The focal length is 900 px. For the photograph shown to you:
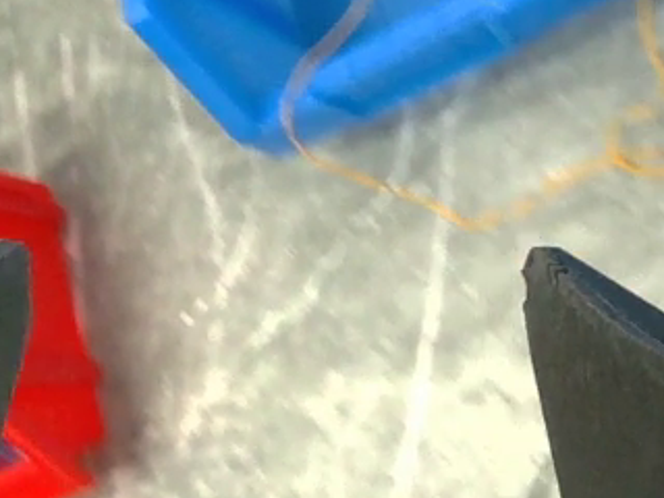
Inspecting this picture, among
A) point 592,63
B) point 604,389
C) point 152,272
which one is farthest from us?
point 152,272

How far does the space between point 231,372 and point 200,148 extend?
110 mm

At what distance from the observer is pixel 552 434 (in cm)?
13.6

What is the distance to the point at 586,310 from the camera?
118mm

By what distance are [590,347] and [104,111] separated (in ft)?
1.33

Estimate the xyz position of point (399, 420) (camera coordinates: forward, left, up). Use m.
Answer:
(0.368, -0.026, -0.067)

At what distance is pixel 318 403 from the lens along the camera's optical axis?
0.39 m

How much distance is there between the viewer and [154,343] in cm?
44.1

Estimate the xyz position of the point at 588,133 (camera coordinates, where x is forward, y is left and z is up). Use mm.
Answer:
(342, -97, 44)

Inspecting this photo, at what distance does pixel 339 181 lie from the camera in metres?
0.40

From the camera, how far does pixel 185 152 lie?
44.7 cm

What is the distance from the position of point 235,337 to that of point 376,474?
0.299ft

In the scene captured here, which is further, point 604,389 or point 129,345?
point 129,345

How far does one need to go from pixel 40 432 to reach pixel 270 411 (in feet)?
0.34

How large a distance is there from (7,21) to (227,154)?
0.21m

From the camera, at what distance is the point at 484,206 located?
14.22 inches

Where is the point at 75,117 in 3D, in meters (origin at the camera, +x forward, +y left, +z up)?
(0.494, 0.143, 0.074)

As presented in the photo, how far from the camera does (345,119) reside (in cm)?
36.4

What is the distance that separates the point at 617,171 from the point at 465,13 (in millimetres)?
82

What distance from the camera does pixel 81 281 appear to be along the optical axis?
47.2 cm

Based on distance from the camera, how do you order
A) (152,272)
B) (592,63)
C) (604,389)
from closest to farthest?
(604,389) < (592,63) < (152,272)
